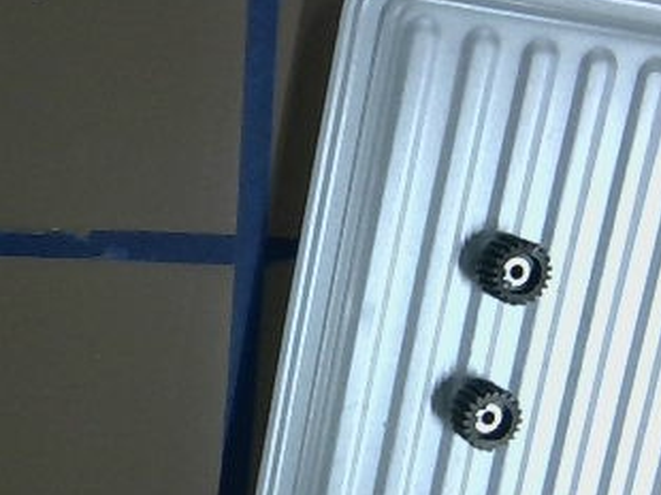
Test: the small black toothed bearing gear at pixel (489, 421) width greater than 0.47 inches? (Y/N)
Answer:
Y
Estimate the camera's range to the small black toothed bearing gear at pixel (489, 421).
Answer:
Looks like 13.0 inches.
